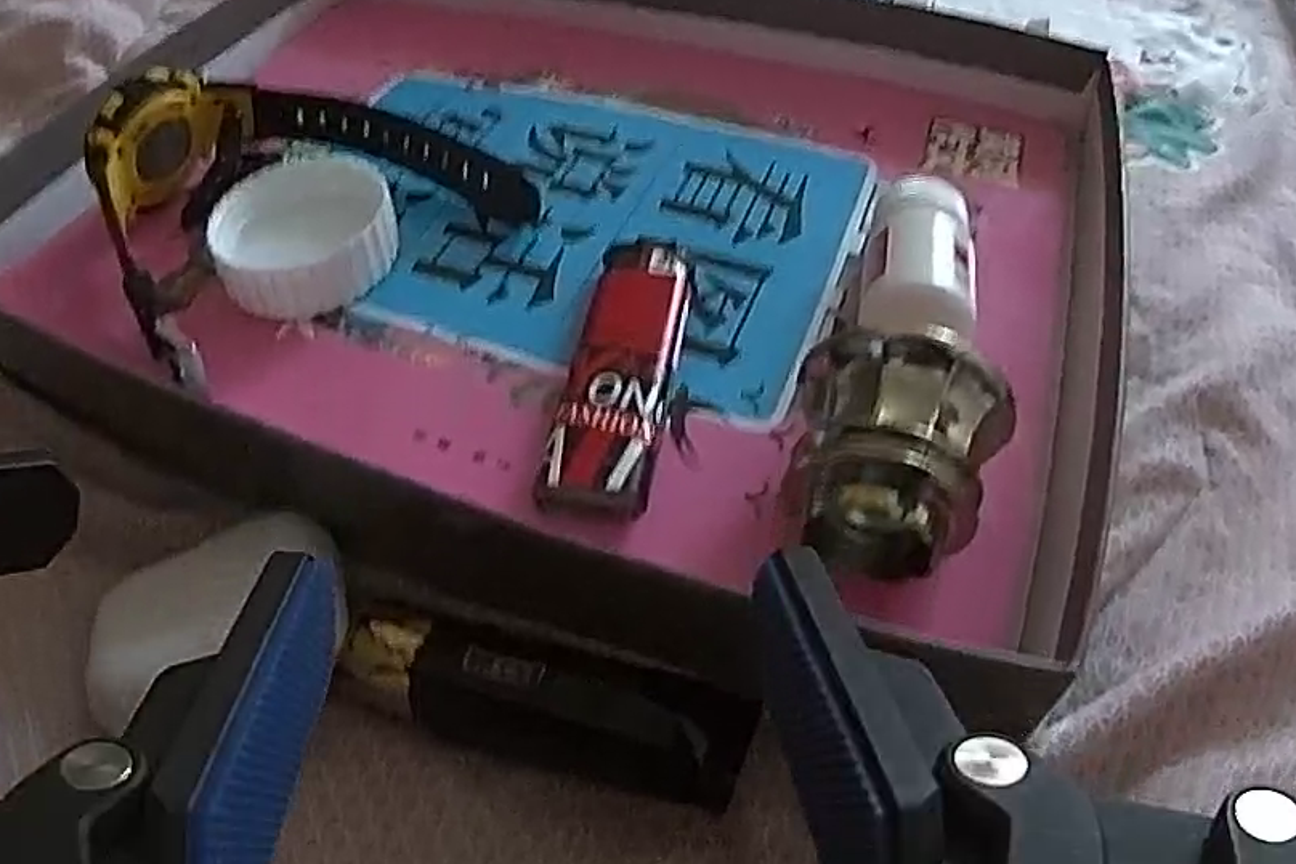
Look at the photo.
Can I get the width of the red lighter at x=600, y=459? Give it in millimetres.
22mm
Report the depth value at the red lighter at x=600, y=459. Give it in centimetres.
19.2cm
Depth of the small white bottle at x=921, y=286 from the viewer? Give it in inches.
7.8in
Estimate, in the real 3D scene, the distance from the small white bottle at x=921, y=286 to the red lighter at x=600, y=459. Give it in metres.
0.078m
